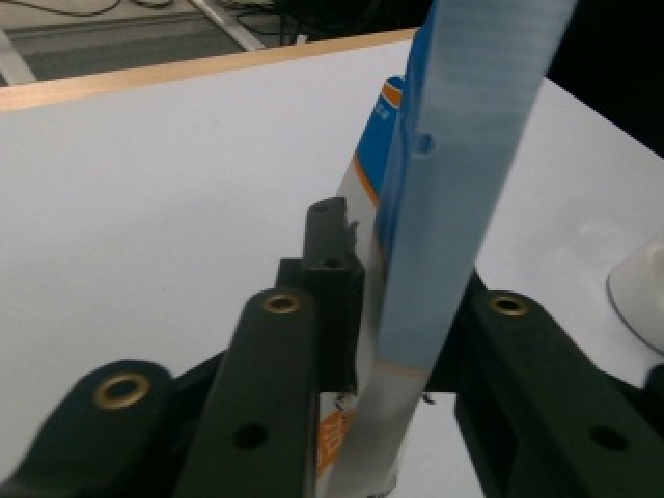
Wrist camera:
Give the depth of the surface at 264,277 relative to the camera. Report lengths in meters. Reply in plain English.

In camera coordinates, the surface at 264,277 has a depth of 0.243 meters.

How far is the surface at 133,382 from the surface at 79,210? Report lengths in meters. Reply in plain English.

In the real scene, the surface at 133,382 and the surface at 79,210 are separated by 0.209 meters, point to point.

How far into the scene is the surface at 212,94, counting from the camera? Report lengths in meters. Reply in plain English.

The z-distance from the camera to the surface at 212,94 is 0.336 meters.

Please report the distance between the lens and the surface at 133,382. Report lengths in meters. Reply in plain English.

The distance from the camera to the surface at 133,382 is 0.061 meters.

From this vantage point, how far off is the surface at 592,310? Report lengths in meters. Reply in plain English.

The distance from the camera to the surface at 592,310 is 0.299 meters.

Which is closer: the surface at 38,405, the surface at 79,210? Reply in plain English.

Measured from the camera, the closer of the surface at 38,405 and the surface at 79,210 is the surface at 38,405.

